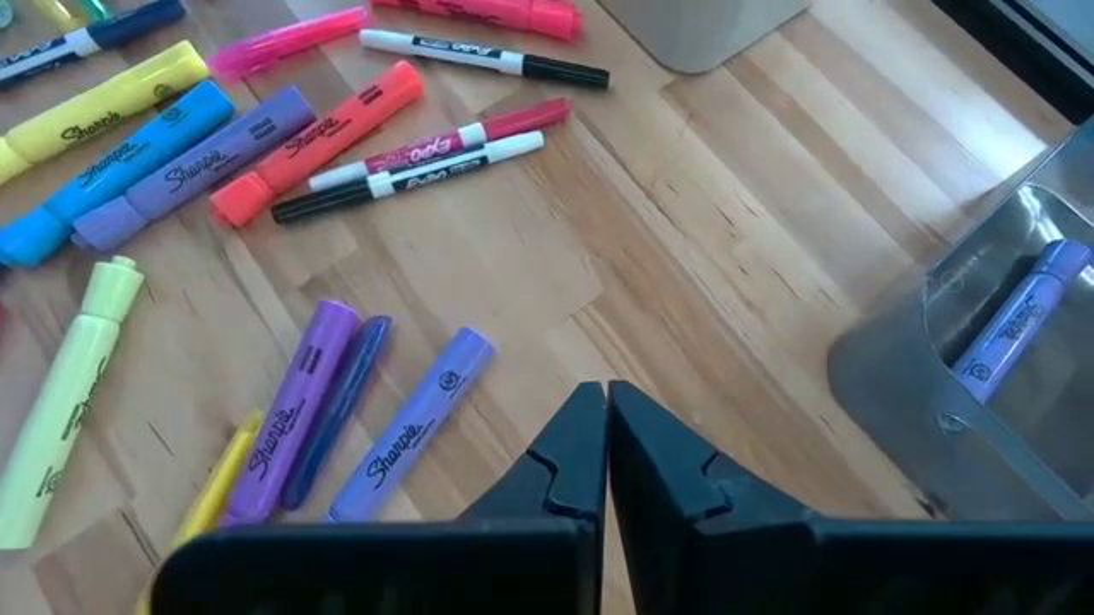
I want to know how far the blue marker at (36, 233) is from the purple highlighter at (982, 368). In cm, please. Round it. Digits only. Answer: 43
how long is the purple marker at (276, 120) actually, not in the image
In cm, please. Round it. Digits only. Answer: 12
